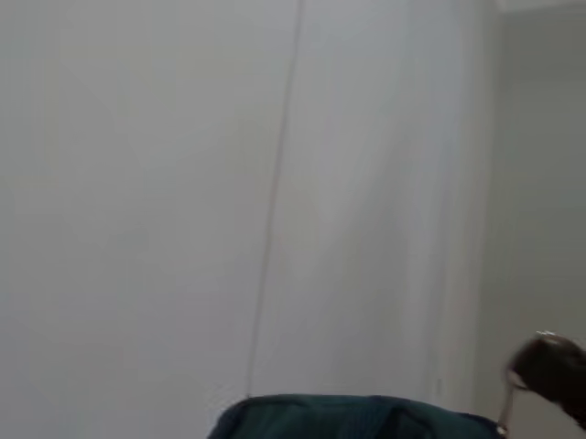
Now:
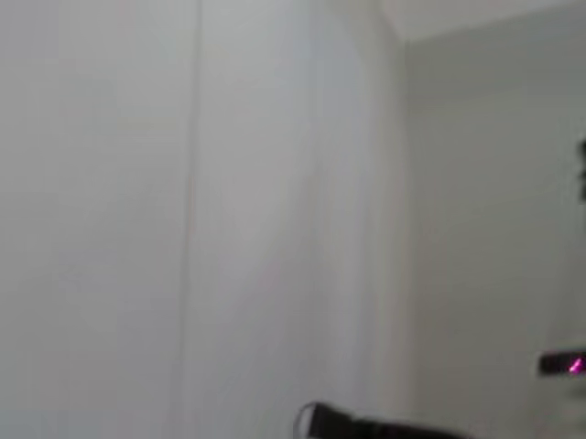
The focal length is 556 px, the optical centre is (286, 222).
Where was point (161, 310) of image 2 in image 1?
[251, 255]
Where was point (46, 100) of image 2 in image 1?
[164, 34]
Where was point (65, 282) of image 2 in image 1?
[169, 216]
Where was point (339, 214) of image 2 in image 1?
[425, 182]
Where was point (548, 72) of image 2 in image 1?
out of view
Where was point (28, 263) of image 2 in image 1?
[138, 194]
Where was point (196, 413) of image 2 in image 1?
[275, 360]
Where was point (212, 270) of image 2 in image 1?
[301, 222]
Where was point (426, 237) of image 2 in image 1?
[511, 216]
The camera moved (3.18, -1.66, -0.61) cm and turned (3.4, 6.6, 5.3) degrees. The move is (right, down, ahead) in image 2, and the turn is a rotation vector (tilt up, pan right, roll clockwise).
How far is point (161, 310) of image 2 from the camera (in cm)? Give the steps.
Match in image 1: (251, 255)
Lens distortion: small
Corrected for the turn = (251, 255) rotated by (-3.4, -6.6, -5.3) degrees = (190, 295)
Disparity in x = 190 - 161 = 29 px
Pixels from centre = 190 - 286 = -96 px
Depth = (focal length * move right - pixels from centre * move ahead) / disparity = (556 * 3.18 - (-96) * (-0.61)) / 29 = (1768.08 - 58.56) / 29 = 1709.52 / 29 = 58.9 cm
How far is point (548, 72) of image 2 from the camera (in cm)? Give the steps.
Match in image 1: out of view, so can't triangulate
Depth by eye: about 156.8 cm
